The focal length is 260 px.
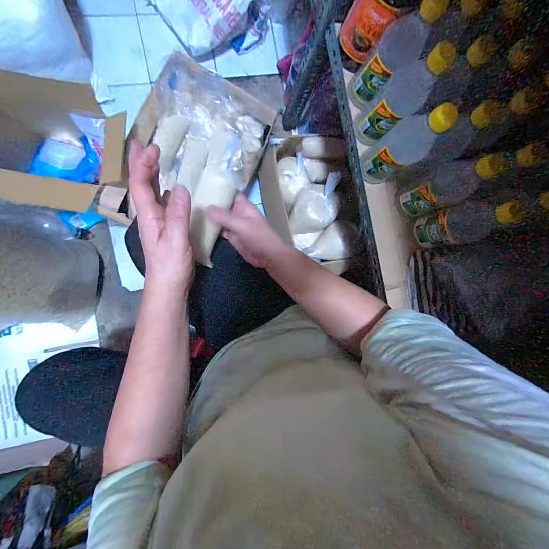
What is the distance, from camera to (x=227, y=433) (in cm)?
23.8

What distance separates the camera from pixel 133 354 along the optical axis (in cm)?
27.5

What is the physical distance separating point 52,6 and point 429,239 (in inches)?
37.01

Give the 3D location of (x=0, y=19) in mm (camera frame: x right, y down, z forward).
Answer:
(-553, -515, 523)

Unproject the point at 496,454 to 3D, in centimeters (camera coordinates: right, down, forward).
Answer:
(11.2, 9.1, 13.0)

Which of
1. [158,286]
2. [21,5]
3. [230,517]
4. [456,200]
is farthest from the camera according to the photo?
[21,5]

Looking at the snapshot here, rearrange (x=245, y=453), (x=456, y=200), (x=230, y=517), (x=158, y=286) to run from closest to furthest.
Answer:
(x=230, y=517), (x=245, y=453), (x=158, y=286), (x=456, y=200)

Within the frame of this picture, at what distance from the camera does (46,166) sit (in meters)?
0.690

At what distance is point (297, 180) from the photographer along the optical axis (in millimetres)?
710

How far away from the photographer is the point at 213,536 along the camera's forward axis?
17.1cm

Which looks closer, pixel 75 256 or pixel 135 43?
pixel 75 256

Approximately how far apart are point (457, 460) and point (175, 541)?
19.0cm

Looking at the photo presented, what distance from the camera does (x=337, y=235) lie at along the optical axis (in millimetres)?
688

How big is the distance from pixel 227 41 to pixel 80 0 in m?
0.416

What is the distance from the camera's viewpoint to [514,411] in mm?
153

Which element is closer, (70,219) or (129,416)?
(129,416)

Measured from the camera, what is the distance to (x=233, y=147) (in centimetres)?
64.8

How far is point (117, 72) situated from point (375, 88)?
789mm

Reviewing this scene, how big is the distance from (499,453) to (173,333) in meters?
0.274

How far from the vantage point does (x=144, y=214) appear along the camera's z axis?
25.2cm

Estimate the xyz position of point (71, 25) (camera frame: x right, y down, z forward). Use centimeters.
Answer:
(-50.4, -61.5, 64.0)

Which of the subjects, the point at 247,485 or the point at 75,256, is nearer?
the point at 247,485

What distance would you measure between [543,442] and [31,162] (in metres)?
1.007
